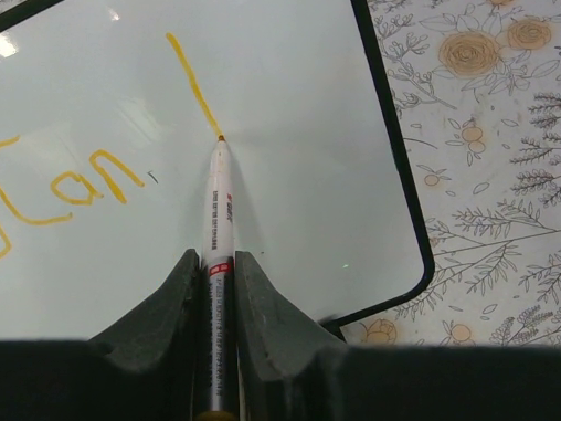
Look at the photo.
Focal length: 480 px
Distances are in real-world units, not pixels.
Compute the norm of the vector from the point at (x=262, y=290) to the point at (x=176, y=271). The distance is about 2.6 centimeters.
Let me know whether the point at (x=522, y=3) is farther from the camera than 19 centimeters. Yes.
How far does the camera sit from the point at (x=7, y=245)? The point at (x=7, y=245) sits about 21.0 centimeters away.
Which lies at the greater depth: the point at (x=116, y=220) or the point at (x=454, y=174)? It would be the point at (x=454, y=174).
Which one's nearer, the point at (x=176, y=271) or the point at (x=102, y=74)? The nearer one is the point at (x=176, y=271).
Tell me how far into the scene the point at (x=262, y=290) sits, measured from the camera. Depth: 11.0 centimeters.
